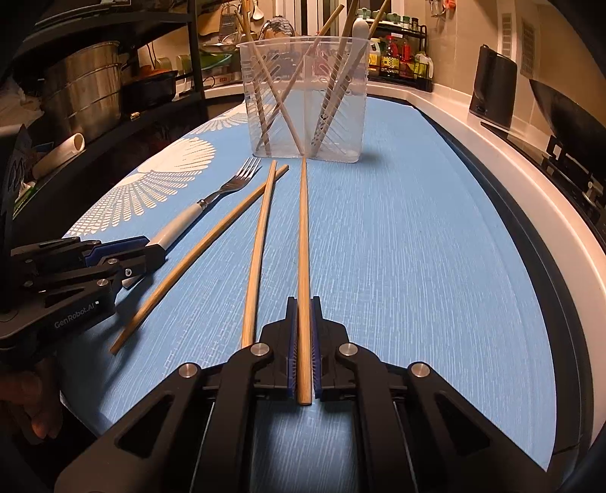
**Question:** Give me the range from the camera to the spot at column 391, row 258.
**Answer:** 15.6 cm

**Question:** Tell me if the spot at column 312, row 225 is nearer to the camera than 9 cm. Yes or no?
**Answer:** No

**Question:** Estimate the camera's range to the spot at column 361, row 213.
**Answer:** 19.3 cm

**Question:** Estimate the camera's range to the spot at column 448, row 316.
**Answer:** 12.1 cm

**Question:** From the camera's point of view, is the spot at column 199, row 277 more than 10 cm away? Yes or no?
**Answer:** Yes

